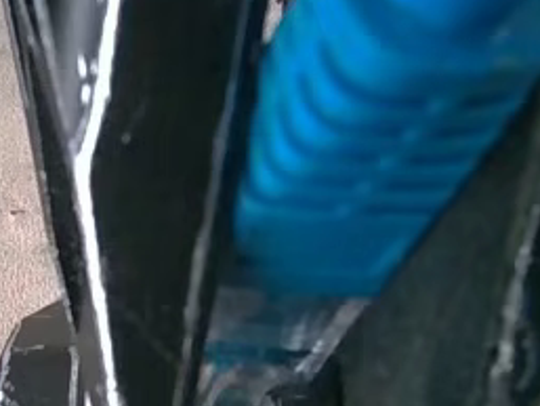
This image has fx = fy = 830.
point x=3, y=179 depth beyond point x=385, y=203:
0.058 m
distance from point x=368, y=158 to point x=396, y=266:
0.010 m
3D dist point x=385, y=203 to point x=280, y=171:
0.007 m
